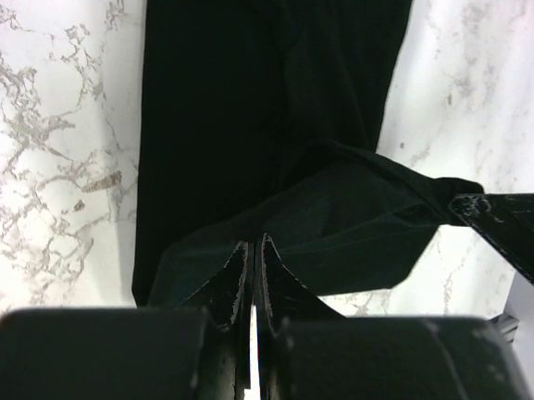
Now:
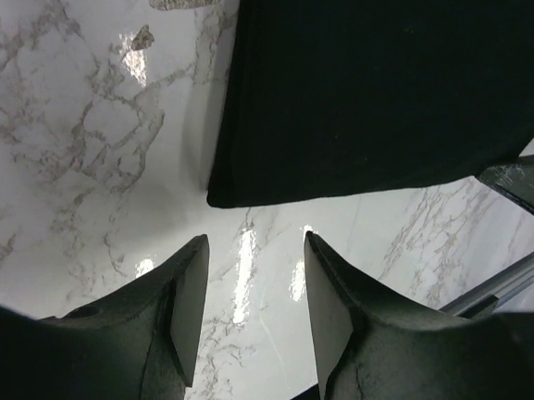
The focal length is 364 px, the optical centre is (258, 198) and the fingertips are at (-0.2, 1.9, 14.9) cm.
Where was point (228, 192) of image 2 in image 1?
[146, 286]
